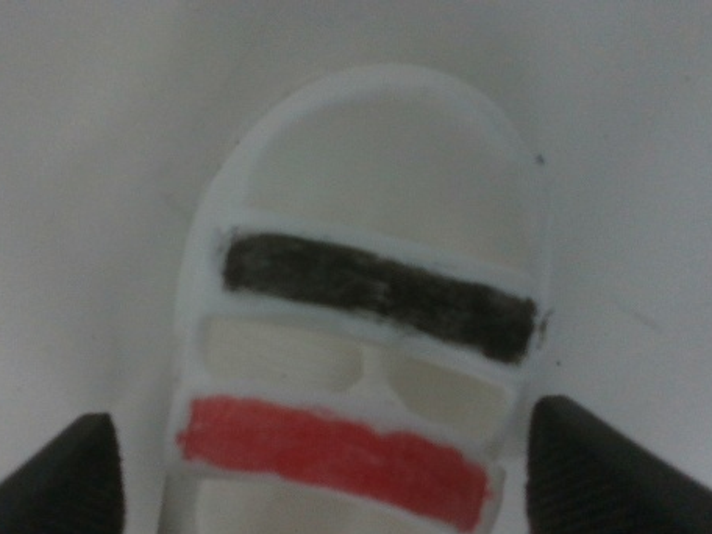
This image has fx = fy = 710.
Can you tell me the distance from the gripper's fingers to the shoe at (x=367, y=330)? roughly 3.7 centimetres
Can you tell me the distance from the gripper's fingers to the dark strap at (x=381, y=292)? roughly 4.1 centimetres
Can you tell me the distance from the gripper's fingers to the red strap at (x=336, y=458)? roughly 3.4 centimetres
